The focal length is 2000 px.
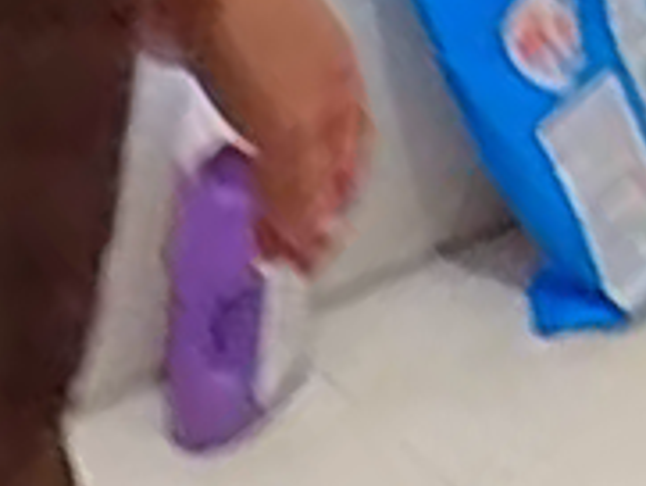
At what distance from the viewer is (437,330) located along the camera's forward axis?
1.754 metres

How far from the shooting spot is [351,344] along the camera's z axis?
1.728 metres

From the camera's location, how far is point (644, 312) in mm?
1723

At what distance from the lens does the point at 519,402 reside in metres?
1.699

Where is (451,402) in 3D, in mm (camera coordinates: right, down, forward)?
(108, 134, 1697)

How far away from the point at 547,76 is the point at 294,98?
3.650 ft

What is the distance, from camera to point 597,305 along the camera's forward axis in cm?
172.9

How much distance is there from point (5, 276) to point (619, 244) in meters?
1.469

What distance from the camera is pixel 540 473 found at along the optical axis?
1.646m

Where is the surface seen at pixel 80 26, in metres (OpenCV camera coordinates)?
(-0.036, -0.032, 0.297)

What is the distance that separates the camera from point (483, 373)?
1.724m

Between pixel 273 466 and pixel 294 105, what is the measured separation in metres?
1.040

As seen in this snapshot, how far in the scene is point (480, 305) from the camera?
5.874 feet

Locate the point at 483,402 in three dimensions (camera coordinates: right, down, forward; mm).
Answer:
(135, 134, 1697)

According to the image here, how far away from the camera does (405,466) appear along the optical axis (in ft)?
5.392
